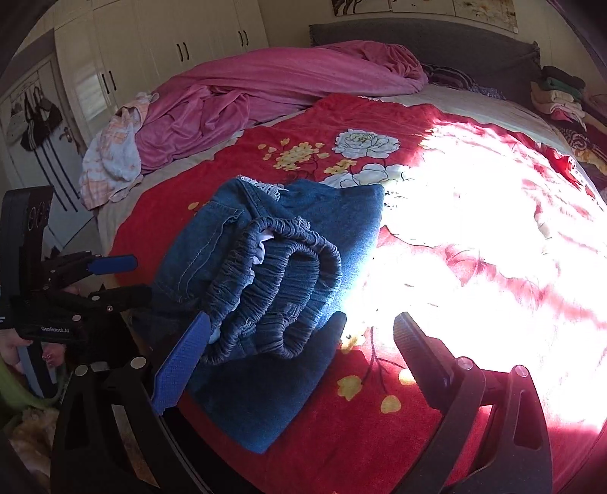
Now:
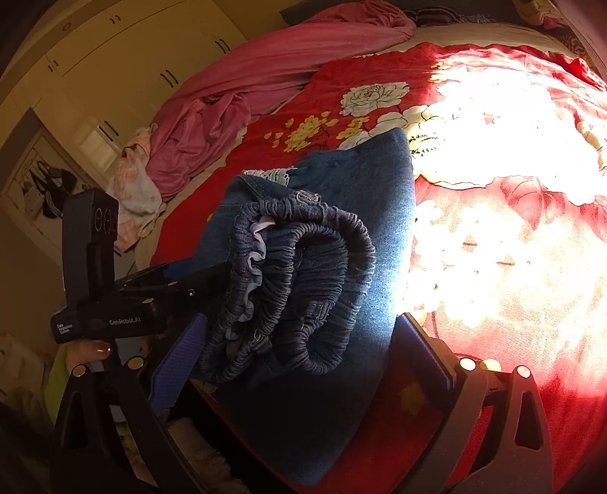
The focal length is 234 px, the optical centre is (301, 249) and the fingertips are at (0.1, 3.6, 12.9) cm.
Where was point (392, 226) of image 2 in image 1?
[355, 259]
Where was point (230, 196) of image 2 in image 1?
[222, 195]
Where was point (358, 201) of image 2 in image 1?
[332, 233]
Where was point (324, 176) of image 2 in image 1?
[309, 205]
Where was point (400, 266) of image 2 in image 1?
[354, 289]
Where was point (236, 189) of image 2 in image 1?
[229, 190]
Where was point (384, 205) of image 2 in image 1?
[353, 242]
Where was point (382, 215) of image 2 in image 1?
[349, 249]
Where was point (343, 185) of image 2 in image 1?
[323, 217]
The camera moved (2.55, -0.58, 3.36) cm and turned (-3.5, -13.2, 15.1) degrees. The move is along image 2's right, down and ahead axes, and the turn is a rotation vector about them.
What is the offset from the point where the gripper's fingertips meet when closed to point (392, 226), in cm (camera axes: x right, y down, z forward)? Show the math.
Same point in image 1: (355, 259)
Lens distortion: too large to triangulate
Depth by eye ≈ 12.1 cm
Right of the camera ≈ 5.0 cm
Down from the camera ≈ -1.3 cm
Offset = (right, down, depth) - fingertips = (5.0, -1.3, 12.1) - (0.1, 3.6, 12.9) = (4.9, -4.9, -0.8) cm
Between the fingers? no
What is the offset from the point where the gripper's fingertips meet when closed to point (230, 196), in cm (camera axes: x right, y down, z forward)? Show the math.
Same point in image 1: (222, 195)
Lens distortion: small
Corrected for the turn = (222, 195) rotated by (3.5, 13.2, -15.1) degrees = (265, 198)
Disparity in x = 265 - 230 = 35 px
Pixels from centre = 265 - 301 = -36 px
Depth = (focal length * move right - pixels from centre * move ahead) / disparity = (234 * 2.55 - (-36) * 3.36) / 35 = (596.7 - (-120.96)) / 35 = 717.66 / 35 = 20.5 cm
Right of the camera ≈ -6.5 cm
Down from the camera ≈ -4.9 cm
Offset = (right, down, depth) - fingertips = (-6.5, -4.9, 20.5) - (0.1, 3.6, 12.9) = (-6.6, -8.5, 7.6) cm
Between the fingers? no
